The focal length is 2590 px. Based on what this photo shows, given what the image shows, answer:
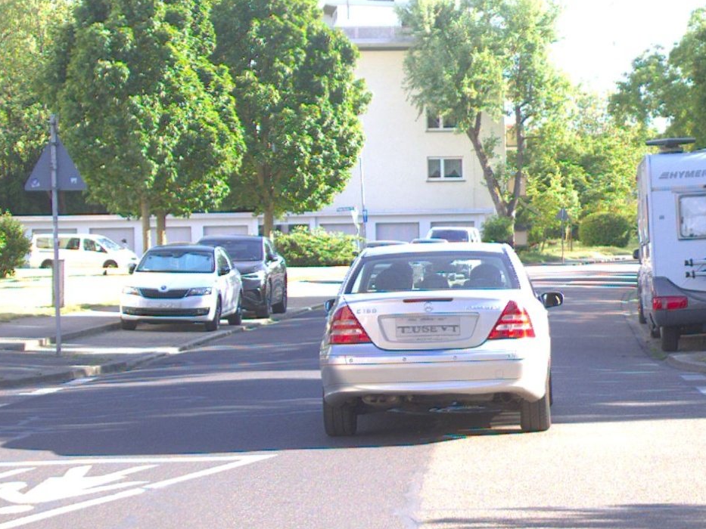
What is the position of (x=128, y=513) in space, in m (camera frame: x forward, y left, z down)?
(14.50, 1.25, 1.38)

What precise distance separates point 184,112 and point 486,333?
55.1 metres

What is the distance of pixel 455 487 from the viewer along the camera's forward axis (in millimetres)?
15606

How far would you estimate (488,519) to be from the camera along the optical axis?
13782 millimetres

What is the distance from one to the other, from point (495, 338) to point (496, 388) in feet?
1.14

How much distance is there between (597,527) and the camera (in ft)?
44.1

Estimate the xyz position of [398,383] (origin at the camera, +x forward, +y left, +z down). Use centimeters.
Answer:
(1795, -31, 82)

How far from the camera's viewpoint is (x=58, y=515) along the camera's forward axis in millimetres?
14478

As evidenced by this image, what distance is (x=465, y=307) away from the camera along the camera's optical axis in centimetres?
1800

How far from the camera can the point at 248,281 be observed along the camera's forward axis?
45.8 metres

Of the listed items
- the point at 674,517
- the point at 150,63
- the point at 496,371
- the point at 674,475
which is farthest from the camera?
the point at 150,63

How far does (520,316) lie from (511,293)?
0.48 m

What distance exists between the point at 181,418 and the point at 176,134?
50561mm

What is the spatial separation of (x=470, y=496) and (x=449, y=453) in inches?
124

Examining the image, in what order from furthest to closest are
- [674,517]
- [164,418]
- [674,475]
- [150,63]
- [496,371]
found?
[150,63]
[164,418]
[496,371]
[674,475]
[674,517]

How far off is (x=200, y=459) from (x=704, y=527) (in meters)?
5.31

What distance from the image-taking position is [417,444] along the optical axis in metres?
18.8

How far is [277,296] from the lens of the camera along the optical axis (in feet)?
166

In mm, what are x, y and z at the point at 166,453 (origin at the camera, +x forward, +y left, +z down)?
(18633, 1333, 1340)

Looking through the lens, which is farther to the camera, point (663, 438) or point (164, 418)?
point (164, 418)

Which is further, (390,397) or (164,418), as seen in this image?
(164,418)

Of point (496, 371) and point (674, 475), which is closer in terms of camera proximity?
point (674, 475)

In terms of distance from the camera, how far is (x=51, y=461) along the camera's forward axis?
18338 mm
